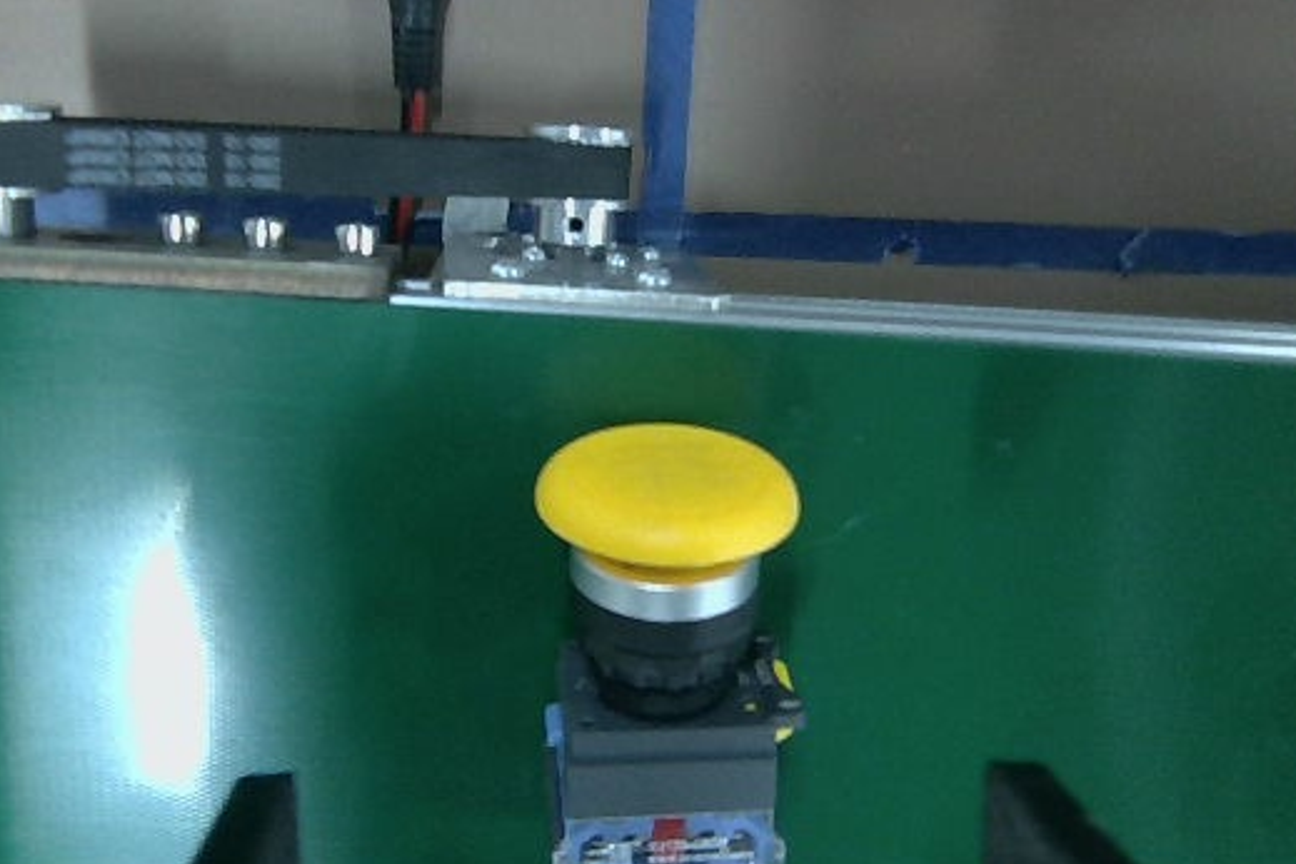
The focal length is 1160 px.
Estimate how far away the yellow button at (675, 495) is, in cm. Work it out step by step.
Actual span: about 4.2 cm
Edges: (535, 495), (797, 495)
Span in pixels = 797 - 535 = 262 px
Distance from the camera = focal length * actual span / span in pixels = 1160 * 4.2 / 262 = 18.6 cm
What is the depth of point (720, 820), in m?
0.189
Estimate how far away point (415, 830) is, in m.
0.210
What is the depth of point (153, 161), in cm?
18.6
